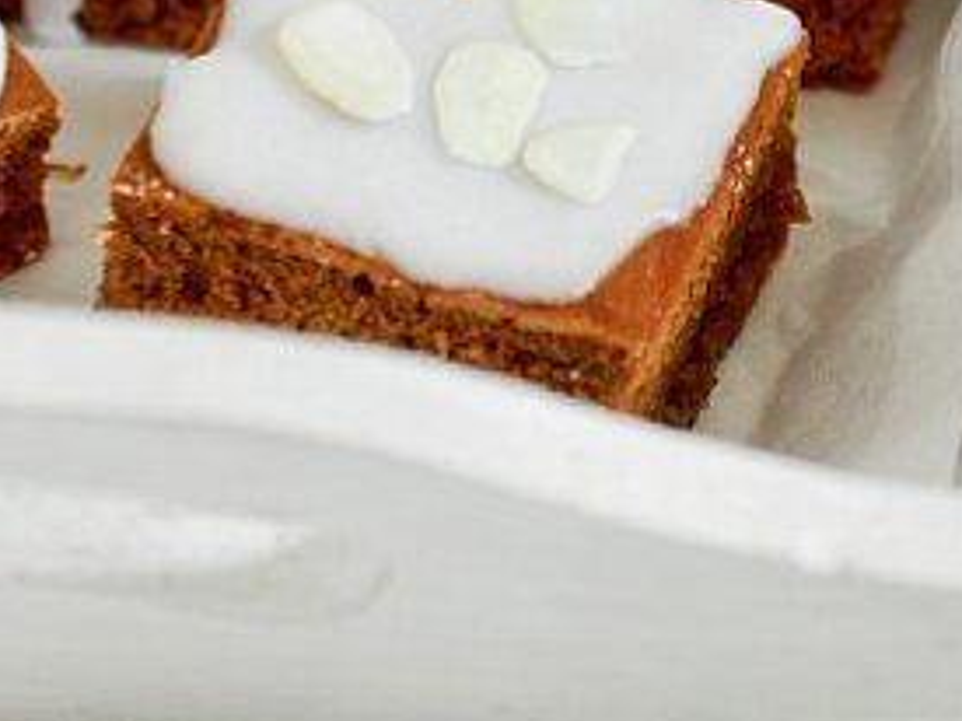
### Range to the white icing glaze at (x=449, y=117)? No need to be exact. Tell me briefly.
Depth: 25 in.

